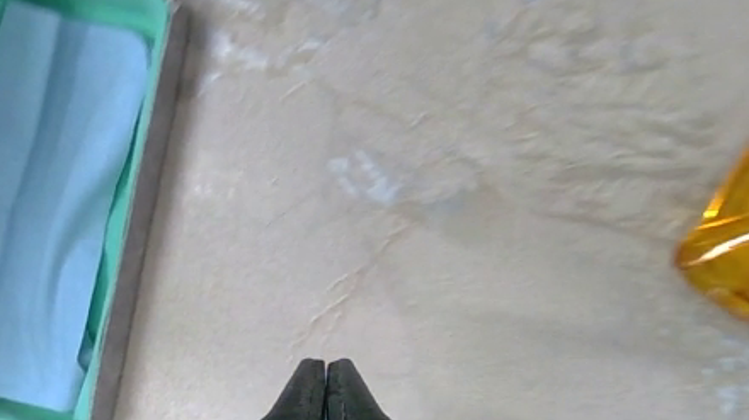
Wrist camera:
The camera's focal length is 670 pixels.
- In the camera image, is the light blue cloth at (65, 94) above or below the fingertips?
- above
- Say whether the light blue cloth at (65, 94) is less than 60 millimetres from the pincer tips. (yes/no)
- no
